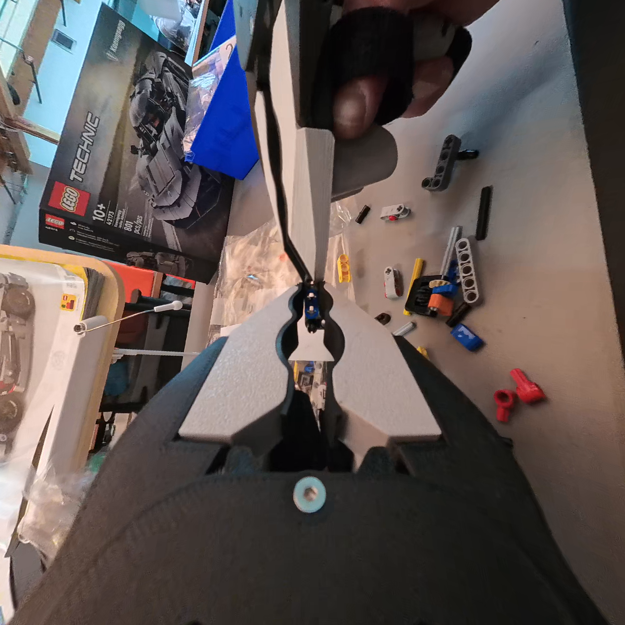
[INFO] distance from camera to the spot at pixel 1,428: 25.2 cm
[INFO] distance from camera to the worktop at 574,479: 10.7 cm
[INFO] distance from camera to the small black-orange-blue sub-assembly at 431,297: 15.6 cm
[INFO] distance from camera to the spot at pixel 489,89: 16.6 cm
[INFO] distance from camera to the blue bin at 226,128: 40.4 cm
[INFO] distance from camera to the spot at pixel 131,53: 45.6 cm
